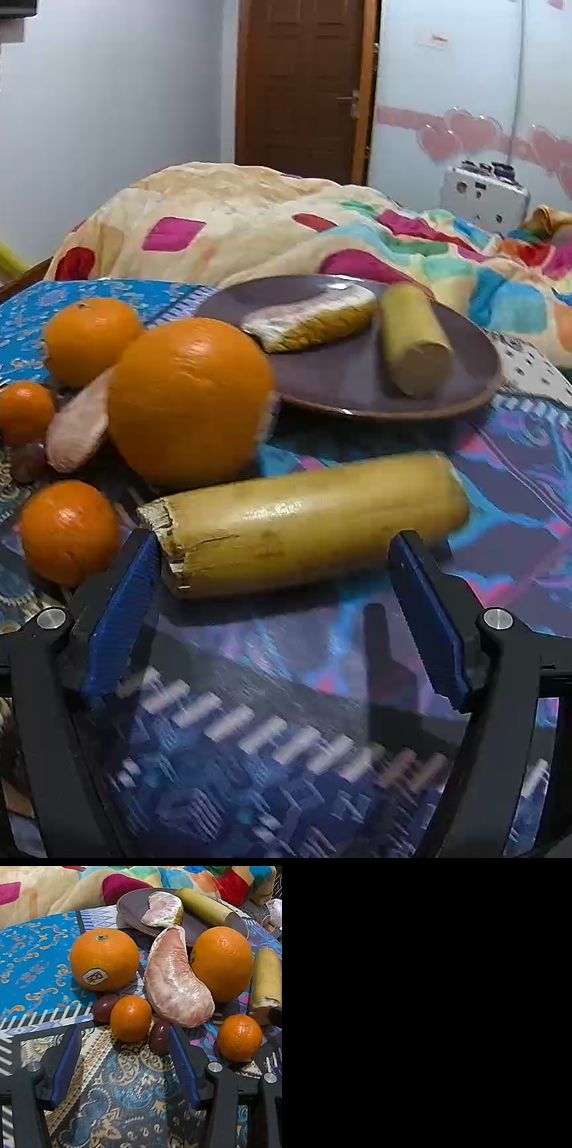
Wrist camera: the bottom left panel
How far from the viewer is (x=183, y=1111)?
4.63 inches

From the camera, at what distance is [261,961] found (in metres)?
0.183

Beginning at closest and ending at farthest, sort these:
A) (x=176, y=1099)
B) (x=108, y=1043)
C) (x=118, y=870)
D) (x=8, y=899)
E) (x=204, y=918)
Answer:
1. (x=176, y=1099)
2. (x=108, y=1043)
3. (x=204, y=918)
4. (x=8, y=899)
5. (x=118, y=870)

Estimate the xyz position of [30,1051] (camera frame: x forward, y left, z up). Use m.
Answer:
(0.132, 0.084, -0.037)

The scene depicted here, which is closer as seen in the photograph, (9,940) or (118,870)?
(9,940)

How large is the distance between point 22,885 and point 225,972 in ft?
1.692

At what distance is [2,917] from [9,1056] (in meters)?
0.409

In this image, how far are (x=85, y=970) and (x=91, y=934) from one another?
0.034 m

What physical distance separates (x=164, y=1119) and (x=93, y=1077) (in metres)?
0.056

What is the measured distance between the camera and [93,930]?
16.1 cm

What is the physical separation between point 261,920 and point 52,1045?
34.20 inches

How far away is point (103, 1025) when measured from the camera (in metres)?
0.154

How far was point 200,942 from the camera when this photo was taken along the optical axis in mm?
155

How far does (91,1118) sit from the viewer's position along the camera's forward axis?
0.109m

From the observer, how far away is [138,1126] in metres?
0.109

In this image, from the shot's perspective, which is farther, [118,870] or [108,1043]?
[118,870]

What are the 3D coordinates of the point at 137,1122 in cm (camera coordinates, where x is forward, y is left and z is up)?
(11.1, 0.1, -7.5)

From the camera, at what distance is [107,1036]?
149 mm

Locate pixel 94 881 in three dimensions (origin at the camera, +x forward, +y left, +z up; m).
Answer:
(0.382, 0.106, 0.290)

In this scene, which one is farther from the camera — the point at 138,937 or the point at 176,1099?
the point at 138,937

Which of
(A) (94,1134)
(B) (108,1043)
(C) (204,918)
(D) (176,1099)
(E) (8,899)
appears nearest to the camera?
(A) (94,1134)

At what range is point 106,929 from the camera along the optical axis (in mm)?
164

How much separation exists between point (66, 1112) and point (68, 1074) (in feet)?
0.145
